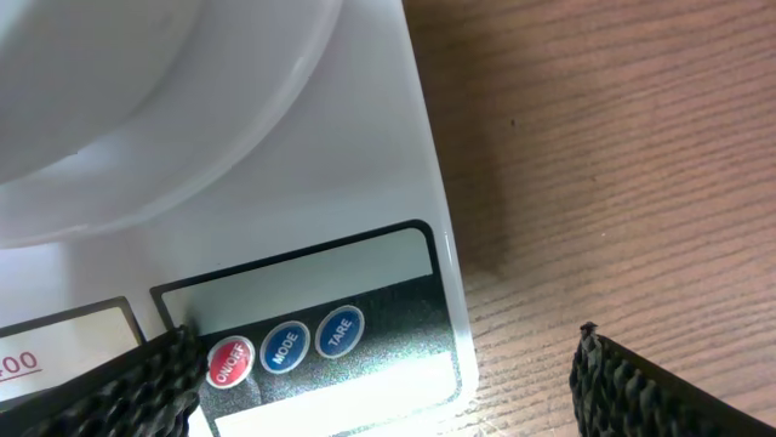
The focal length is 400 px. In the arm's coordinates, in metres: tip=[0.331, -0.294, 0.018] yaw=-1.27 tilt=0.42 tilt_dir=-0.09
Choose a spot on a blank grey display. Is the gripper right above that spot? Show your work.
Blank grey display: at (303, 273)
Going straight down, the gripper lands at: (381, 344)
Gap right in the picture ≈ -0.020 m
Gap up in the picture ≈ 0.020 m
Picture right, in the arm's axes = (cos(yaw), sin(yaw)) = (cos(-1.27), sin(-1.27)) = (0.296, -0.955)
Picture up, in the arm's axes = (-sin(yaw), cos(yaw)) = (0.955, 0.296)
Move = gap right × picture right + gap up × picture up = -0.020 × (0.296, -0.955) + 0.020 × (0.955, 0.296) = (0.013, 0.025) m
Target = tip + move = (0.331, -0.294) + (0.013, 0.025) = (0.344, -0.269) m
Length of the move = √(0.013² + 0.025²) = 0.028 m
Lined up (within 0.02 m)? 0.028 ≥ 0.02, so no
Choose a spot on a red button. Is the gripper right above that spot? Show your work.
Red button: at (232, 359)
Going straight down, the gripper lands at: (381, 344)
Gap right in the picture ≈ -0.037 m
Gap up in the picture ≈ -0.002 m
Picture right, in the arm's axes = (cos(yaw), sin(yaw)) = (cos(-1.27), sin(-1.27)) = (0.296, -0.955)
Picture up, in the arm's axes = (-sin(yaw), cos(yaw)) = (0.955, 0.296)
Move = gap right × picture right + gap up × picture up = -0.037 × (0.296, -0.955) + (-0.002) × (0.955, 0.296) = (-0.013, 0.035) m
Target = tip + move = (0.331, -0.294) + (-0.013, 0.035) = (0.318, -0.259) m
Length of the move = √((-0.013)² + 0.035²) = 0.037 m
Lined up (within 0.02 m)? 0.037 ≥ 0.02, so no
